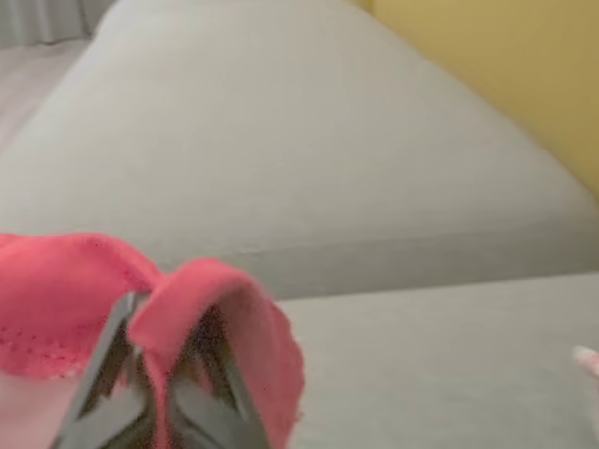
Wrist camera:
[request] Give me the range from the camera to point x=341, y=335. Report lengths in cm. Tell me briefly.
[reply] Estimated at 33.6 centimetres.
[request] camera to point x=250, y=30 distance pls
Report lengths in cm. Answer in a sentence.
[reply] It's 108.2 centimetres away.
[request] please estimate depth for point x=416, y=157
Report lengths in cm. Answer in a sentence.
[reply] The camera is 59.2 centimetres from point x=416, y=157.
[request] Let me know the depth of point x=268, y=50. Report lengths in cm. Tell me briefly.
[reply] About 93.9 centimetres.
[request] Tell me the distance between the camera and point x=408, y=72. Report lengths in cm. Answer in a sentence.
[reply] The camera is 81.5 centimetres from point x=408, y=72.
[request] is point x=467, y=429 more distant from the lens than point x=39, y=312
[reply] Yes
[request] how far apart point x=39, y=312 and point x=467, y=429
Report lengths in cm. Tell me briefly.
[reply] Close to 21.3 centimetres.
[request] Distance, point x=341, y=335 to point x=416, y=157 (cm)? Answer in a sentence.
[reply] My estimate is 28.8 centimetres.
